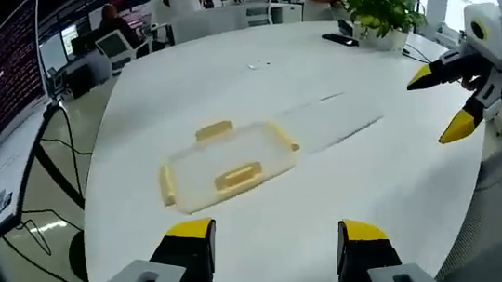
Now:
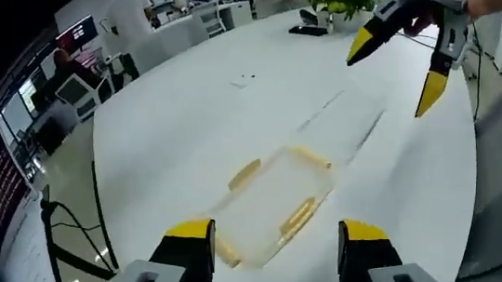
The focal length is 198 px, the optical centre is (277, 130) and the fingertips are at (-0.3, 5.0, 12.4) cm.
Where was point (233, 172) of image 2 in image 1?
[205, 125]
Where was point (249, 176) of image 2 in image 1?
[218, 134]
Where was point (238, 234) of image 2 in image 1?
[180, 179]
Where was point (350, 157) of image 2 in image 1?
[322, 147]
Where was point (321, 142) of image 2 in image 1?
[299, 127]
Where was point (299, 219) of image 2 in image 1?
[240, 179]
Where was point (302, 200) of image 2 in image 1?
[247, 162]
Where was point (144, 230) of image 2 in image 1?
[118, 159]
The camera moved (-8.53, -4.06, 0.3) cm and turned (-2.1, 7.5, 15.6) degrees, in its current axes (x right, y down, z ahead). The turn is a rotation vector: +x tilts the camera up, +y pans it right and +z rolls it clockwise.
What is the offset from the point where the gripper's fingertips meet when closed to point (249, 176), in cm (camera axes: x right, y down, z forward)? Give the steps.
Same point in image 1: (218, 134)
Lens distortion: small
Without the rotation = (218, 134) rotated by (2.1, -7.5, -15.6) degrees = (191, 147)
Parallax in x = 191 − 249 = -58 px
Pixels from centre = 191 − 277 = -86 px
Depth = (focal length × move right − pixels from centre × move ahead) ÷ parallax = (198 × (-8.53) − (-86) × 0.3) ÷ (-58) = (-1688.94 − (-25.8)) ÷ (-58) = -1663.14 ÷ (-58) = 28.7 cm
Right of the camera ≈ -4.2 cm
Down from the camera ≈ 6.7 cm
Offset = (right, down, depth) − fingertips = (-4.2, 6.7, 28.7) − (-0.3, 5.0, 12.4) = (-3.9, 1.7, 16.3) cm
Between the fingers? no
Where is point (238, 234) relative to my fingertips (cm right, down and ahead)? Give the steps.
Same point in image 1: (180, 179)
Lens distortion: large, but it has little effect on this depth
Without the rotation = (180, 179) rotated by (2.1, -7.5, -15.6) degrees = (165, 204)
Parallax in x = 165 − 238 = -73 px
Pixels from centre = 165 − 277 = -112 px
Depth = (focal length × move right − pixels from centre × move ahead) ÷ parallax = (198 × (-8.53) − (-112) × 0.3) ÷ (-73) = (-1688.94 − (-33.6)) ÷ (-73) = -1655.34 ÷ (-73) = 22.7 cm
Right of the camera ≈ -5.1 cm
Down from the camera ≈ 13.4 cm
Offset = (right, down, depth) − fingertips = (-5.1, 13.4, 22.7) − (-0.3, 5.0, 12.4) = (-4.8, 8.4, 10.3) cm
Between the fingers? no
